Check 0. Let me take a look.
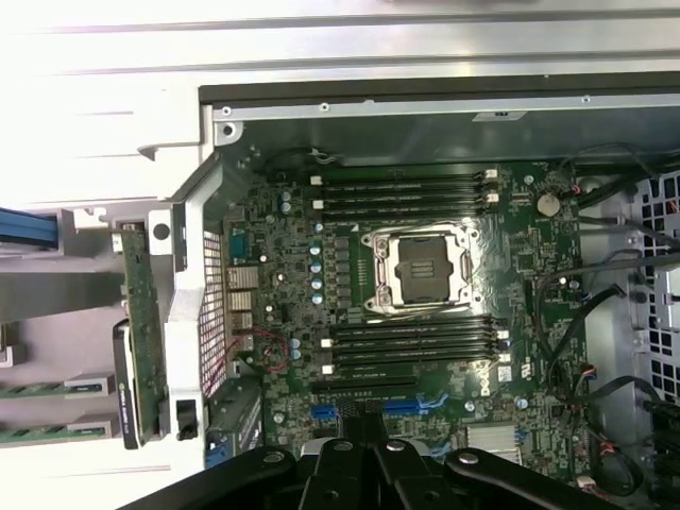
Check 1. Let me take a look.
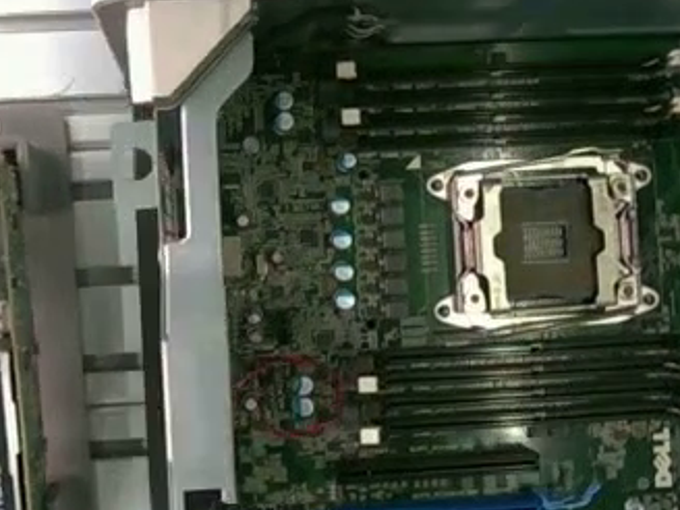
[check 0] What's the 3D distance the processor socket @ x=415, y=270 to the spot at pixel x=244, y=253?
That's roughly 14.7 centimeters.

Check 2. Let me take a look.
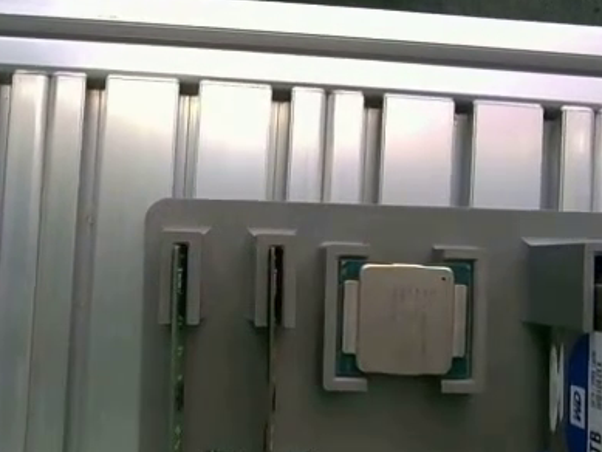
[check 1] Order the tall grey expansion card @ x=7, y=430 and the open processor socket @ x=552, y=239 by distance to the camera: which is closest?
The tall grey expansion card, I think.

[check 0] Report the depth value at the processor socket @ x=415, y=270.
Roughly 36.1 centimeters.

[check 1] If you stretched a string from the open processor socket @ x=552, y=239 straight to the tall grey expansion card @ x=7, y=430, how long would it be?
About 24.6 centimeters, straight-line.

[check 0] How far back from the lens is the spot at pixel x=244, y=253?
Estimated at 35.6 centimeters.

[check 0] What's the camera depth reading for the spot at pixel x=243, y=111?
That's 21.4 centimeters.

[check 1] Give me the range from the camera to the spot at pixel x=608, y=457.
Approximately 38.9 centimeters.

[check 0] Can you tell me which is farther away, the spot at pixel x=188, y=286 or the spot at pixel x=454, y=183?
The spot at pixel x=454, y=183, I'd say.

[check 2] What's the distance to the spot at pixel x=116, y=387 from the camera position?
The depth is 24.4 centimeters.

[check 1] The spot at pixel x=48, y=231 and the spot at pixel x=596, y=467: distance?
Around 27.0 centimeters.

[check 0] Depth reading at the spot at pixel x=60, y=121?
It's about 37.9 centimeters away.

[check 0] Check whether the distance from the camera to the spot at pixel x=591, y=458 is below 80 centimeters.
Yes.

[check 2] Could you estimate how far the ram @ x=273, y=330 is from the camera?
I'd estimate 22.5 centimeters.

